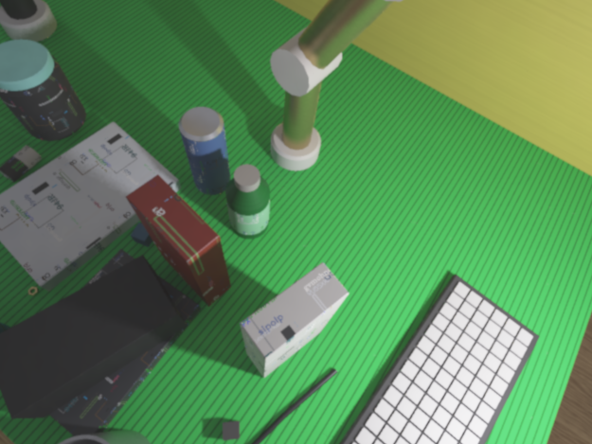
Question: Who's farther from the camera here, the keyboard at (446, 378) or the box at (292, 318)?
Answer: the keyboard

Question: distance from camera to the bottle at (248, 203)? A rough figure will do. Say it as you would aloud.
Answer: forty-six centimetres

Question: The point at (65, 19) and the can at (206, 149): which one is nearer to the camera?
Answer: the can at (206, 149)

